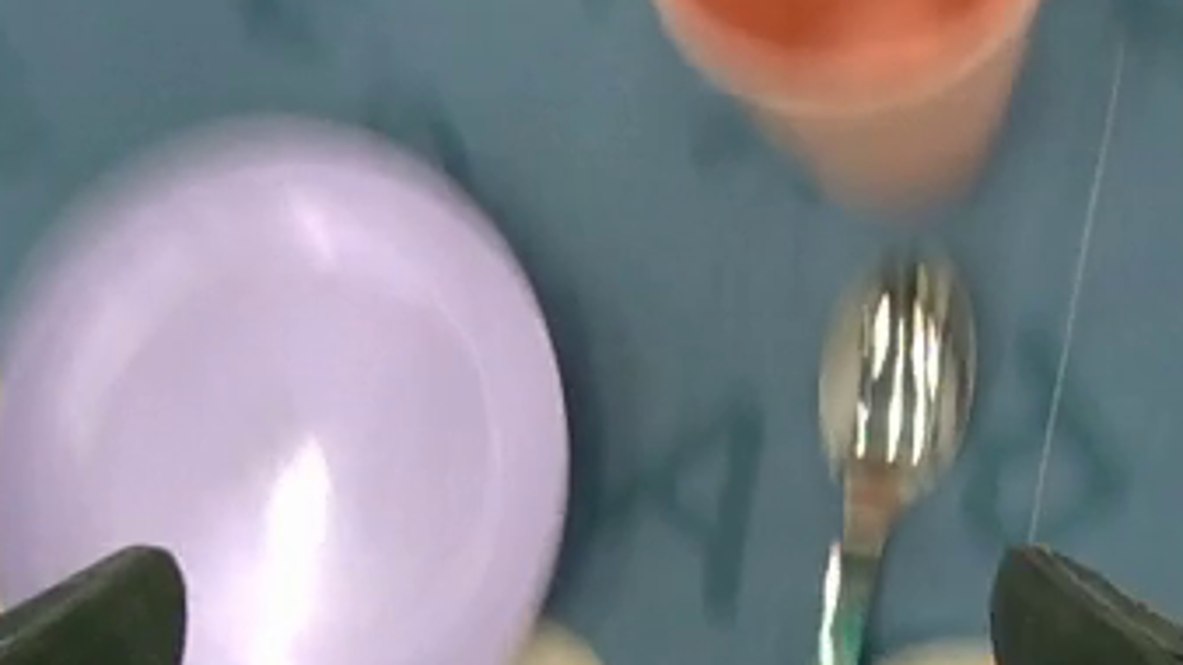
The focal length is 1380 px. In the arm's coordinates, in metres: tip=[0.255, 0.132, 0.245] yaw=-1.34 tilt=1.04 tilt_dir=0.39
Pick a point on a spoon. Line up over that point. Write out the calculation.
Spoon: at (904, 337)
Spot straight below the gripper: (832, 585)
Error right in the picture ≈ 0.023 m
Error up in the picture ≈ 0.066 m
Picture right, in the arm's axes = (cos(yaw), sin(yaw)) = (cos(-1.34), sin(-1.34)) = (0.229, -0.973)
Picture up, in the arm's axes = (-sin(yaw), cos(yaw)) = (0.973, 0.229)
Move = error right × picture right + error up × picture up = 0.023 × (0.229, -0.973) + 0.066 × (0.973, 0.229) = (0.069, -0.007) m
Target = tip + move = (0.255, 0.132) + (0.069, -0.007) = (0.324, 0.125) m
Distance to move = √(0.069² + (-0.007)²) = 0.069 m
Lined up before the move (within 0.02 m)? 0.069 ≥ 0.02, so no
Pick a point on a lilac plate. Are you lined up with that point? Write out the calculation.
Lilac plate: at (281, 365)
Spot straight below the gripper: (832, 585)
Error right in the picture ≈ -0.174 m
Error up in the picture ≈ 0.070 m
Picture right, in the arm's axes = (cos(yaw), sin(yaw)) = (cos(-1.34), sin(-1.34)) = (0.229, -0.973)
Picture up, in the arm's axes = (-sin(yaw), cos(yaw)) = (0.973, 0.229)
Move = error right × picture right + error up × picture up = -0.174 × (0.229, -0.973) + 0.070 × (0.973, 0.229) = (0.028, 0.185) m
Target = tip + move = (0.255, 0.132) + (0.028, 0.185) = (0.283, 0.317) m
Distance to move = √(0.028² + 0.185²) = 0.187 m
Lined up (within 0.02 m)? 0.187 ≥ 0.02, so no
